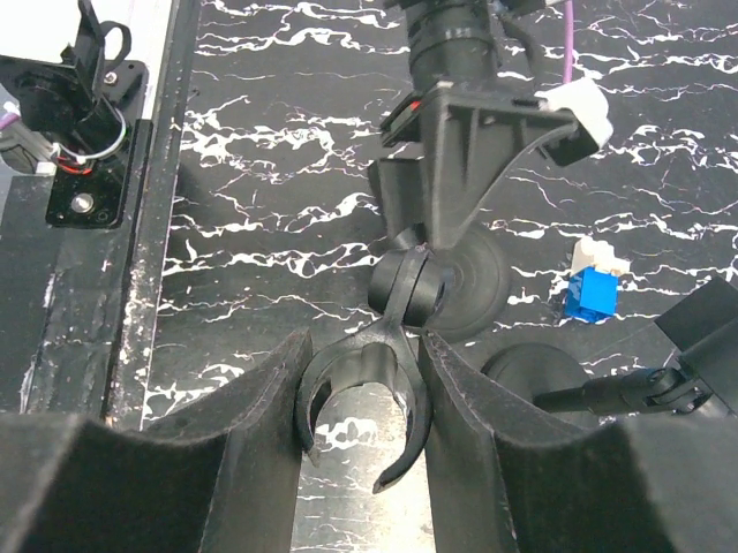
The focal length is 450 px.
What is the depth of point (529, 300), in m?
0.44
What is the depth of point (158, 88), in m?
0.49
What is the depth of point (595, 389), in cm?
28.8
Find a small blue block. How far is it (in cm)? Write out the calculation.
Location: (593, 290)
Edges: (587, 320), (597, 272)
Apparent size = √((597 - 587)² + (320 - 272)²) = 49 px
Physical size ≈ 4.7 cm
Distance = focal length × physical size / apparent size = 450 × 4.7 / 49 = 43.2 cm
